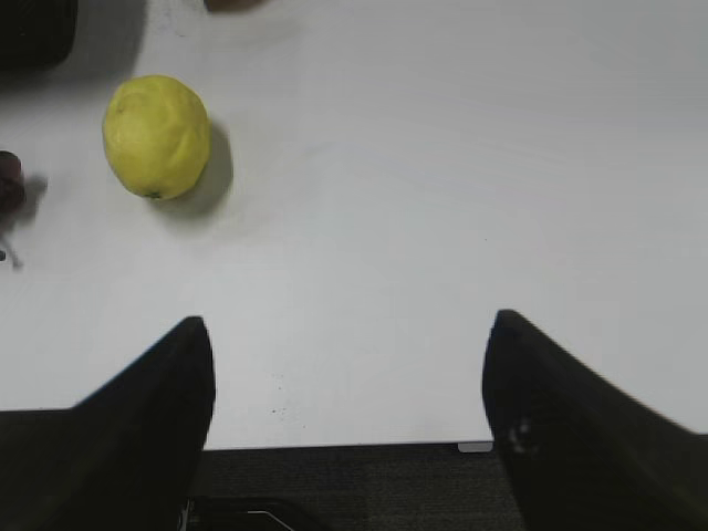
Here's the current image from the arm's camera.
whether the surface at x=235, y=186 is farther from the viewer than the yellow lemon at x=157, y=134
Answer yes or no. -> Yes
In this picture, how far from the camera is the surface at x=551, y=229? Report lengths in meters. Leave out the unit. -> 0.336
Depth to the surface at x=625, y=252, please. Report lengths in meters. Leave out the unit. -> 0.325
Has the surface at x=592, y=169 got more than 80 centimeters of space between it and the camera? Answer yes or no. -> No
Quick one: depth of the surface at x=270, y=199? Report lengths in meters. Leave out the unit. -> 0.370
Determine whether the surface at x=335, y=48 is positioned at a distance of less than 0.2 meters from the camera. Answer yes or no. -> No
